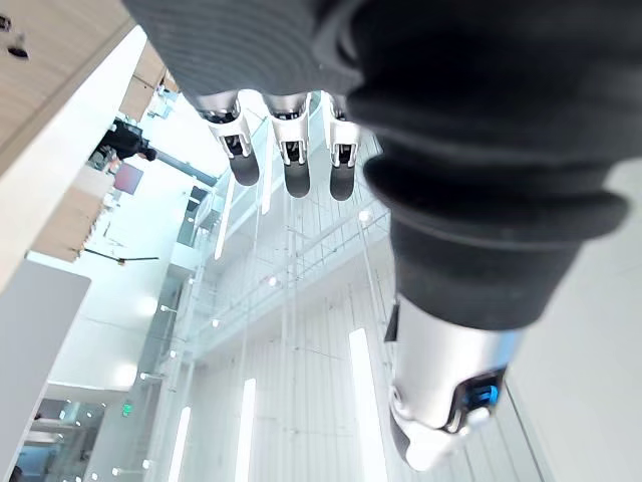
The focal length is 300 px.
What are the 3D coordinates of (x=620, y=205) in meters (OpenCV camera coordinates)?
(0.075, -0.011, 0.078)

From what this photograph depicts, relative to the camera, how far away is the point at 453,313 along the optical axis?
0.414ft

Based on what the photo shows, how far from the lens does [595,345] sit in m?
1.442

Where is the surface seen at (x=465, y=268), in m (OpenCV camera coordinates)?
(0.048, 0.007, 0.107)

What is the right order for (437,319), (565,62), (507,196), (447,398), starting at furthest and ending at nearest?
(447,398)
(437,319)
(507,196)
(565,62)

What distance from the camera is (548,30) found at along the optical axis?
32mm

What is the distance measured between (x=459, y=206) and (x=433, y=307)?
64 mm

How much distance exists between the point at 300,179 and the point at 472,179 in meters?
0.107

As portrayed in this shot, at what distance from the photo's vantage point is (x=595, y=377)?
1.405m

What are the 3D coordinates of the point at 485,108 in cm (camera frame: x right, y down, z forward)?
(2.0, -1.8, 3.8)

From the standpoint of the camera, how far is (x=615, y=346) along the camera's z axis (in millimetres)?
1389

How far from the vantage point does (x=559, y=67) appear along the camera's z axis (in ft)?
0.111

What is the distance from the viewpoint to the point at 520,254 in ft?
0.332

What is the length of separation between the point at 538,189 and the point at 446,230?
0.077ft

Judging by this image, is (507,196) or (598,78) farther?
(507,196)

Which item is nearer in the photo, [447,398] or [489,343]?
[489,343]

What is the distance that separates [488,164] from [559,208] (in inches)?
1.70

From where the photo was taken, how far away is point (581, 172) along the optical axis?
7.0 centimetres

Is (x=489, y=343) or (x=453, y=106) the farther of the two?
(x=489, y=343)

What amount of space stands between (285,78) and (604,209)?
3.26 inches

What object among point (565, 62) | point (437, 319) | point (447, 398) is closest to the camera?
point (565, 62)

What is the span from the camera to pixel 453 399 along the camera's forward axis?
0.211 meters
